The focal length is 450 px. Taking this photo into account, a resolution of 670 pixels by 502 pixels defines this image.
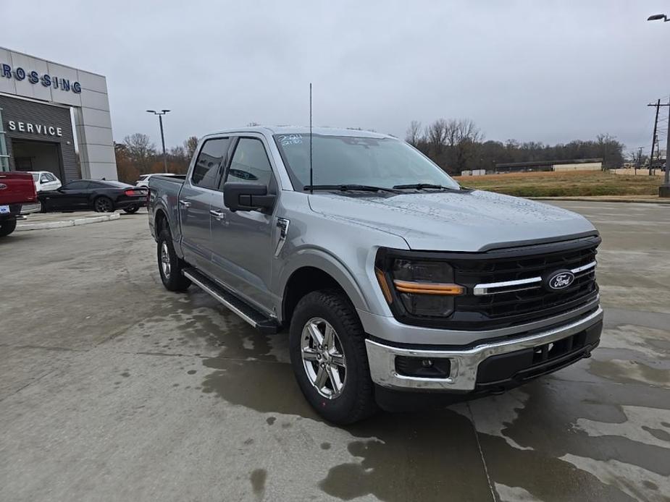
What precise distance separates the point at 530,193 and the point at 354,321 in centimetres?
3374

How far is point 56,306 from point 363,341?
454cm

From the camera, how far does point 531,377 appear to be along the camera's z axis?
2.37 m

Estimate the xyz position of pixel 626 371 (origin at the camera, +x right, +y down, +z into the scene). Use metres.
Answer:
(2.31, 0.95, 3.55)

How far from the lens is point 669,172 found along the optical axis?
25.8 meters

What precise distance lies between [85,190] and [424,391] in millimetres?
19235

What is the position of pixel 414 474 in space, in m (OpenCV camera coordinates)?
(0.42, 1.17, 2.35)

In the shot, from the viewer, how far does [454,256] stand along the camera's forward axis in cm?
216

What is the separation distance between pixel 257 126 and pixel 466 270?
2.60 meters

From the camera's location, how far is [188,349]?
3990mm

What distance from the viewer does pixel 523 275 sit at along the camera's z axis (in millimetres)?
2320

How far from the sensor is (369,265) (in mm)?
2340

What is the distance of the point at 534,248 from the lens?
2316 mm

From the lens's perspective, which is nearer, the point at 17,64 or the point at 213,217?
the point at 213,217

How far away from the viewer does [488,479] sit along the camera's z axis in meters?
2.30

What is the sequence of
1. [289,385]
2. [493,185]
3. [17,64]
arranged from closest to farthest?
[289,385] → [17,64] → [493,185]

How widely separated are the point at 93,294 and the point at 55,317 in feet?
3.08

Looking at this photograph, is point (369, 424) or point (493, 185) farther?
point (493, 185)

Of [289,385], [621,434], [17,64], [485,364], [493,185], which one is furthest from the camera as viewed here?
[493,185]

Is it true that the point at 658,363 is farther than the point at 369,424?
Yes

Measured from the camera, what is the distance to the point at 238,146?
4102mm

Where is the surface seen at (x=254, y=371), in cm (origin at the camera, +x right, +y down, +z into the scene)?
(-64, 95, 355)

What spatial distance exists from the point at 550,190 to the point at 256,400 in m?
35.2
